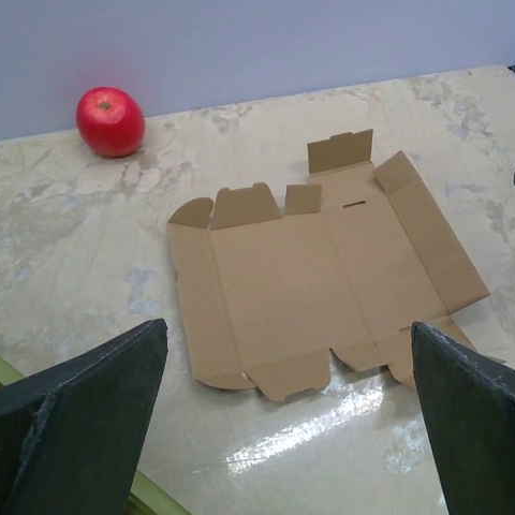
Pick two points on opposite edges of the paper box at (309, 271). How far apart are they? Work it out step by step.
Actual size ≈ 30.8 cm
Endpoints: (179, 294), (460, 245)
Apparent size = √((460 − 179)² + (294 − 245)²) = 285 px
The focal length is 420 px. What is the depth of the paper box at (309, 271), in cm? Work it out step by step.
Distance = focal length × actual size ÷ apparent size = 420 × 30.8 ÷ 285 = 45.4 cm
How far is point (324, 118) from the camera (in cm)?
62.9
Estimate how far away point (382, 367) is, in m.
0.43
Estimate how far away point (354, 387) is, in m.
0.41
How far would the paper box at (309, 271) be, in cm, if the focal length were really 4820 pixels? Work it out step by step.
Distance = focal length × actual size ÷ apparent size = 4820 × 30.8 ÷ 285 = 520.9 cm
